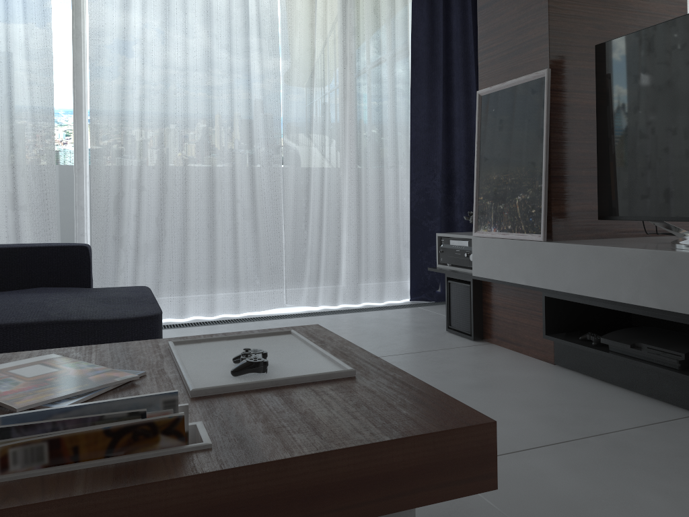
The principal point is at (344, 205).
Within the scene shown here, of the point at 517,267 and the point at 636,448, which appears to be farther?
the point at 517,267

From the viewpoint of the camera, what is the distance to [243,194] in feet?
12.1

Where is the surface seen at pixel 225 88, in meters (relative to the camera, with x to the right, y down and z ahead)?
(-0.73, -0.71, 3.63)

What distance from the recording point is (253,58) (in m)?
3.71

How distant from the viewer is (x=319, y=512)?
77 centimetres

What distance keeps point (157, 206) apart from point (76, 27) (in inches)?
44.3

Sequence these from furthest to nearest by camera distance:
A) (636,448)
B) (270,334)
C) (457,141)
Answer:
(457,141)
(636,448)
(270,334)

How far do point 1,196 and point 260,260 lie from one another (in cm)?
147

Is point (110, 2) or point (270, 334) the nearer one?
point (270, 334)

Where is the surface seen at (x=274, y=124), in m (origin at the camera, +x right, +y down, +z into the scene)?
(-0.44, -0.51, 3.73)

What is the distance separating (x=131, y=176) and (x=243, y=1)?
1.26m

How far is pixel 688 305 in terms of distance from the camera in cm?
179

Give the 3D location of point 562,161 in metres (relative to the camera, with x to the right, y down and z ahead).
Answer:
(0.89, -0.18, 2.44)

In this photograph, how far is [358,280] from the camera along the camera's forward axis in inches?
154

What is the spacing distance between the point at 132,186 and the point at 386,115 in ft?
5.60

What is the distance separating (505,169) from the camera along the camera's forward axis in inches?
105

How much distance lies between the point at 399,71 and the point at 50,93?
2.18m

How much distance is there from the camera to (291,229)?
12.4 feet

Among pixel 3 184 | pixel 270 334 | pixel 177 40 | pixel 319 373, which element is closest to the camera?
pixel 319 373

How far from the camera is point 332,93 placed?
154 inches

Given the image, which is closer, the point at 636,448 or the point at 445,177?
the point at 636,448

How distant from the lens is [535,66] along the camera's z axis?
250 centimetres

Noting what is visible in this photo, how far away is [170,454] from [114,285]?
110 inches
